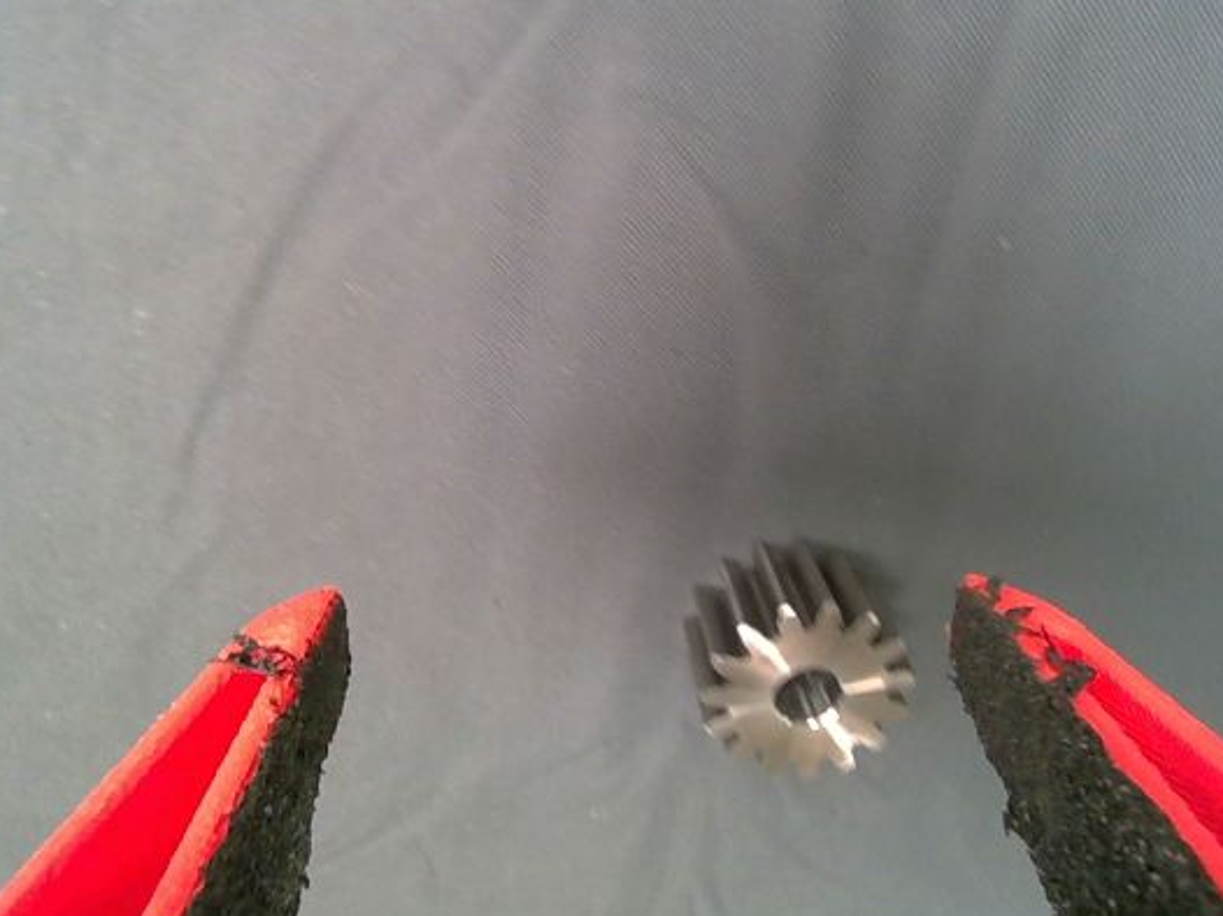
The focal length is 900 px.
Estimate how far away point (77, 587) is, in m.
0.211
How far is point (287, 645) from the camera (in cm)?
7.9
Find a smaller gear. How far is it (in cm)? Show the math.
Location: (798, 656)
Edge pixels: (776, 544), (822, 767)
Size in the image = sqrt((822 - 776)**2 + (767 - 544)**2) = 228 px
True size ~ 5.5 cm
Distance = focal length * true size / size in the image = 900 * 5.5 / 228 = 21.7 cm
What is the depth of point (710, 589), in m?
0.221
